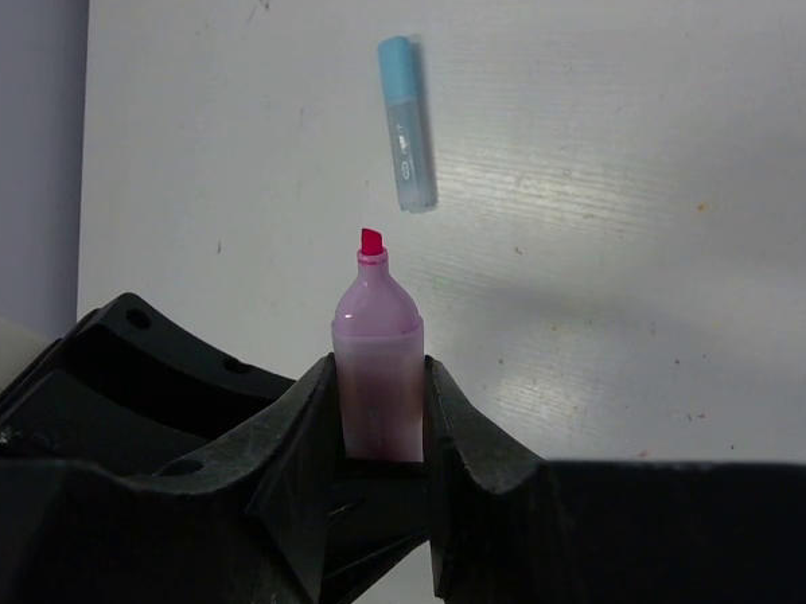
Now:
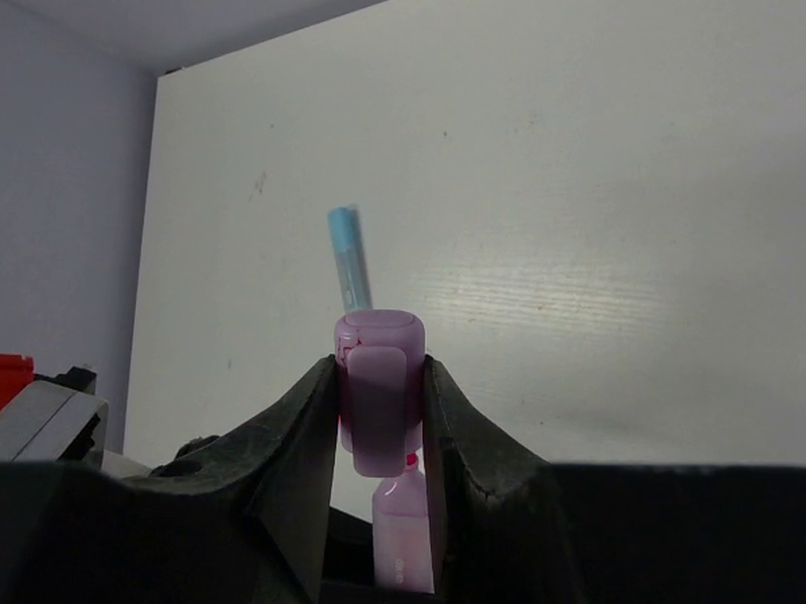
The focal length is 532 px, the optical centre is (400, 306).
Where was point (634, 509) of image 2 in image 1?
on the gripper
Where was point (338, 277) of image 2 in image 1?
[385, 141]
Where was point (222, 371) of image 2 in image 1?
[209, 256]
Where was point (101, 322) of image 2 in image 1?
[36, 179]
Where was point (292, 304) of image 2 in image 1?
[313, 174]
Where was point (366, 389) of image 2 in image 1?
moved
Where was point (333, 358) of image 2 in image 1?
on the gripper
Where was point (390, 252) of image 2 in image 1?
[470, 109]
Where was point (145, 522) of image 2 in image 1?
on the gripper
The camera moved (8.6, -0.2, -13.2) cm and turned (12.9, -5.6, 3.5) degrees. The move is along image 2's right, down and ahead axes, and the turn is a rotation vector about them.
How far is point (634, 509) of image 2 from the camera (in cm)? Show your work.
In image 1: it moves with the camera, so can't triangulate
Estimated depth ≈ 3.2 cm
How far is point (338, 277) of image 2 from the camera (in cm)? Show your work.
In image 1: (385, 141)
Lens distortion: small
With the camera's turn undone = (385, 141) rotated by (-12.9, 5.6, -3.5) degrees = (431, 265)
Disparity in x = 431 − 338 = 93 px
Pixels from centre = 431 − 400 = 31 px
Depth = (focal length × move right − pixels from centre × move ahead) ÷ disparity = (532 × 8.6 − 31 × (-13.2)) ÷ 93 = (4575.2 − (-409.2)) ÷ 93 = 4984.4 ÷ 93 = 53.6 cm
